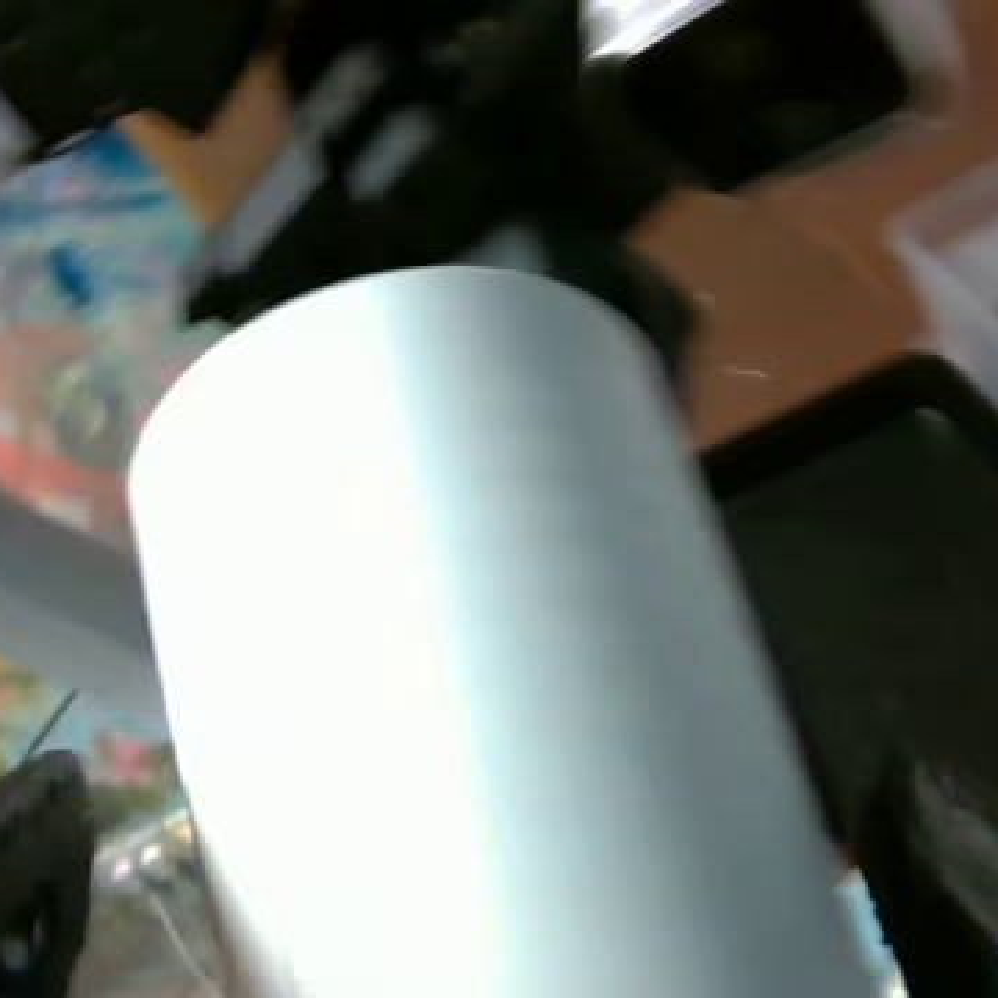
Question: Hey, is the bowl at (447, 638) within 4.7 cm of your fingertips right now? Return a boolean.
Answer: True

